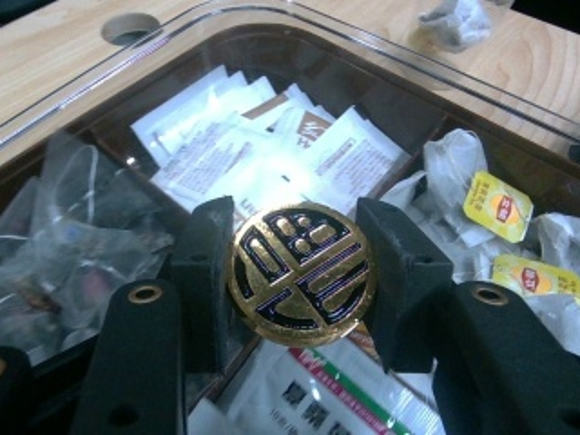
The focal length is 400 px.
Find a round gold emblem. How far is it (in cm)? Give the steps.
Pixel: (301, 280)
Endpoints: (302, 203), (302, 347)
Apparent size = 347 - 203 = 144 px
Physical size: about 3.6 cm
Distance = focal length * physical size / apparent size = 400 * 3.6 / 144 = 10.0 cm
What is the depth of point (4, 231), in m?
0.167
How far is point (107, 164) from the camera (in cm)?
18.6
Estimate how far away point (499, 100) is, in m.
0.287
